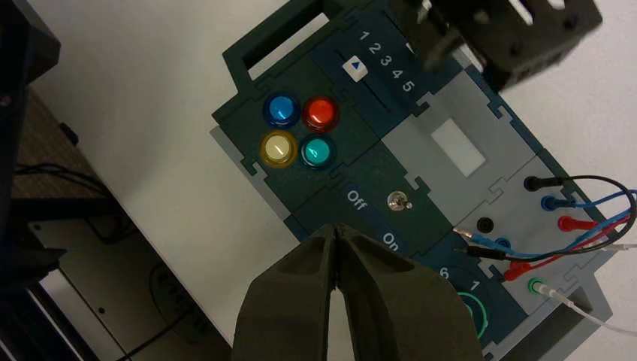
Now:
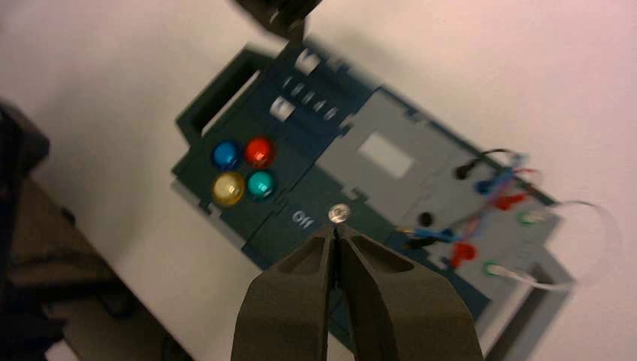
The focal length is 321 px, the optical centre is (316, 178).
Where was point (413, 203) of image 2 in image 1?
[477, 205]
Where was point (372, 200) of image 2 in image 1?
[434, 193]
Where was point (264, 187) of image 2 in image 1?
[319, 156]
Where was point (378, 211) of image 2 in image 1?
[439, 207]
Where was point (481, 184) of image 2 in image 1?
[549, 200]
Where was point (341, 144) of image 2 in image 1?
[413, 125]
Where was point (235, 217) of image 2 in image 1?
[282, 184]
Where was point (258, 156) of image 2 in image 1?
[318, 119]
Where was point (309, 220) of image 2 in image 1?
[363, 203]
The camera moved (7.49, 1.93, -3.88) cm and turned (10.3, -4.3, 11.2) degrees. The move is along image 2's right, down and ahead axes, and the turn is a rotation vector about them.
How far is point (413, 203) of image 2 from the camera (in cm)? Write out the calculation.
Same point in image 1: (477, 205)
Lens distortion: small
Corrected for the turn = (477, 205) rotated by (-10.3, 4.3, -11.2) degrees = (521, 230)
Disparity in x = 521 - 413 = 108 px
Pixels from centre = 521 - 316 = 205 px
Depth = (focal length * move right - pixels from centre * move ahead) / disparity = (321 * 7.49 - 205 * (-3.88)) / 108 = (2404.29 - (-795.4)) / 108 = 3199.69 / 108 = 29.6 cm
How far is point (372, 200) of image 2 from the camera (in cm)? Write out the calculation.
Same point in image 1: (434, 193)
Lens distortion: small
Corrected for the turn = (434, 193) rotated by (-10.3, 4.3, -11.2) degrees = (471, 226)
Disparity in x = 471 - 372 = 99 px
Pixels from centre = 471 - 316 = 155 px
Depth = (focal length * move right - pixels from centre * move ahead) / disparity = (321 * 7.49 - 155 * (-3.88)) / 99 = (2404.29 - (-601.4)) / 99 = 3005.69 / 99 = 30.4 cm
